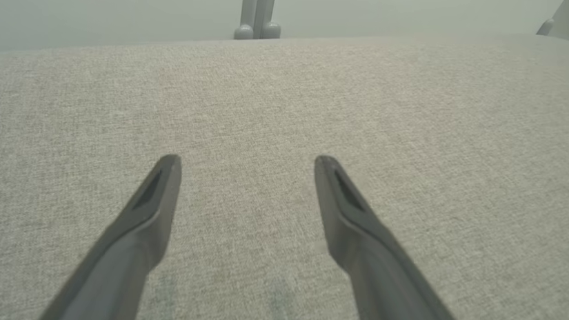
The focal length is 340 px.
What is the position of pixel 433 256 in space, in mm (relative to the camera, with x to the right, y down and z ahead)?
(70, 46, 171)

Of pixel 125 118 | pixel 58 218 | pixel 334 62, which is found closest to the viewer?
pixel 58 218

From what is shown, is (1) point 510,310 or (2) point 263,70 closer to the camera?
(1) point 510,310

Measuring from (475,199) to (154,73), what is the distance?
8.62 inches

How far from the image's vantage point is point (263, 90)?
0.790 feet

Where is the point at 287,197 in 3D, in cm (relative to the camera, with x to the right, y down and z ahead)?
(0.2, 1.9, 17.5)

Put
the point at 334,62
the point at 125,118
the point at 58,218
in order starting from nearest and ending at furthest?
1. the point at 58,218
2. the point at 125,118
3. the point at 334,62

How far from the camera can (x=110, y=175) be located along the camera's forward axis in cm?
16.0

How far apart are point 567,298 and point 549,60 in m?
0.335

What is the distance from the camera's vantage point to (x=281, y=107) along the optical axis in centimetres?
23.0

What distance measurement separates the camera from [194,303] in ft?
0.423

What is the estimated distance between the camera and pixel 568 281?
0.590ft

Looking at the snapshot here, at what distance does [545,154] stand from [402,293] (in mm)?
244

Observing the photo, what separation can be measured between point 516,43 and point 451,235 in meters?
0.362

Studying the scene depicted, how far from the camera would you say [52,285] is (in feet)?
0.392

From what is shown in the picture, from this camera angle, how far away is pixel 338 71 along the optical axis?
28.3 centimetres

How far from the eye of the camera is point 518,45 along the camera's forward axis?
42.4 centimetres

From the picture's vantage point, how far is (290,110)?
0.229 m

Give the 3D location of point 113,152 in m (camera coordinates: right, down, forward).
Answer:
(-0.091, -0.004, 0.170)

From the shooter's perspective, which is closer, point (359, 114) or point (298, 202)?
point (298, 202)

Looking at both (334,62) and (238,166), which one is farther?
(334,62)

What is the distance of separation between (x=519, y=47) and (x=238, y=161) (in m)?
0.404

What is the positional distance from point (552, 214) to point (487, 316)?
95 millimetres
